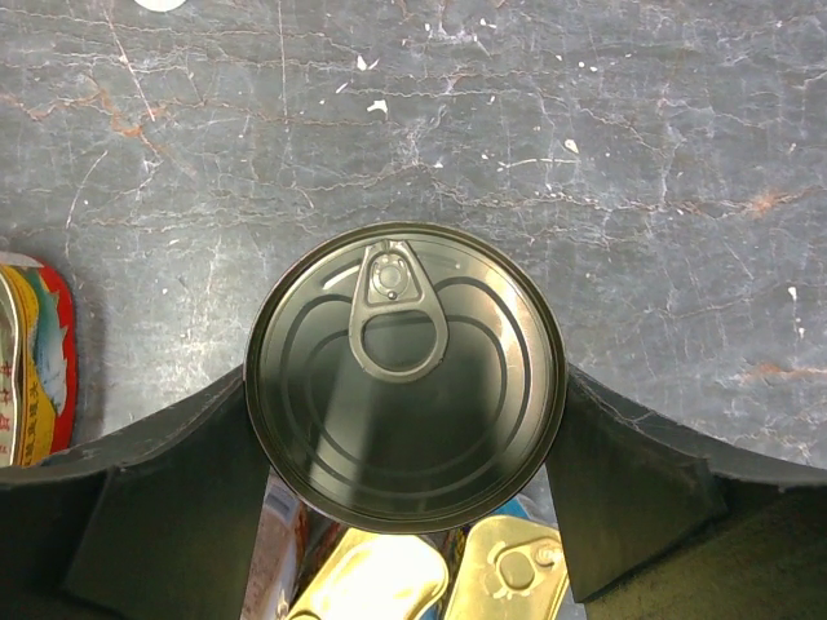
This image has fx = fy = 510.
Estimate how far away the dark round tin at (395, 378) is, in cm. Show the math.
True size: about 7.4 cm
Edge pixels: (246, 378), (565, 378)
Size in pixels = 565 - 246 = 319 px
Distance from the camera = focal length * true size / size in pixels = 510 * 7.4 / 319 = 11.8 cm
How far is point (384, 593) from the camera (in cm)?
23.8
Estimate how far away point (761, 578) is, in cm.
5.8
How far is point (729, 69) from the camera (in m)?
0.29
